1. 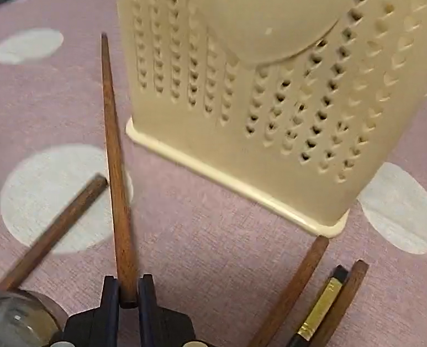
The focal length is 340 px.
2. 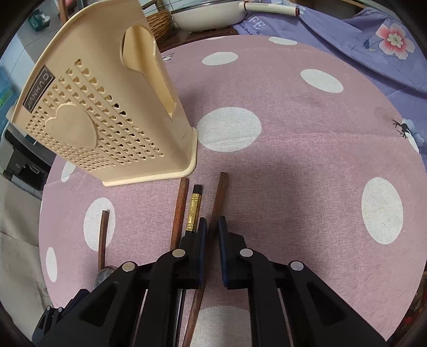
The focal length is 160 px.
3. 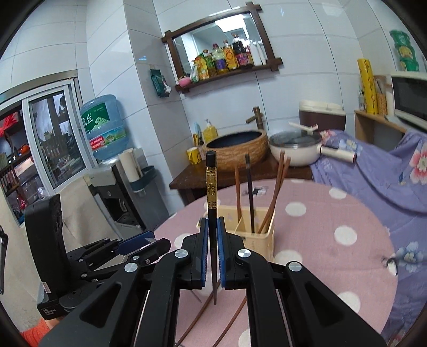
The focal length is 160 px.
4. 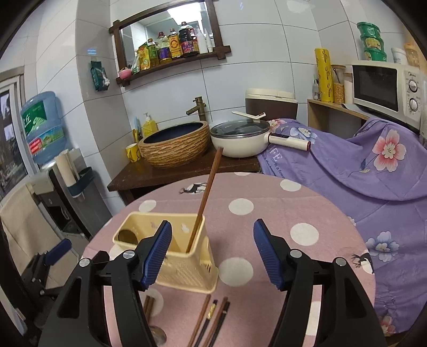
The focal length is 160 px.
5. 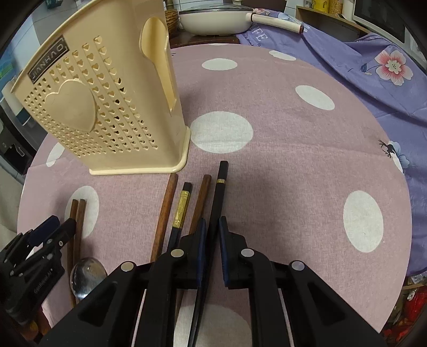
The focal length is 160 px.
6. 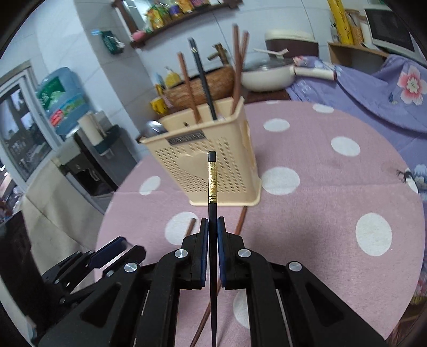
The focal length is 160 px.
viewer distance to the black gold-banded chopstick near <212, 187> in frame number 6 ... 11.4 centimetres
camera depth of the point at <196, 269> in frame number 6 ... 7.4 centimetres
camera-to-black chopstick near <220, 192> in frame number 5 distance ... 13.8 centimetres
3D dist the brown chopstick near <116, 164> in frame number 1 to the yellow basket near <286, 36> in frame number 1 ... 10.7 centimetres
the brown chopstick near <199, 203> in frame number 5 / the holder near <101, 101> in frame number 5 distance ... 10.9 centimetres
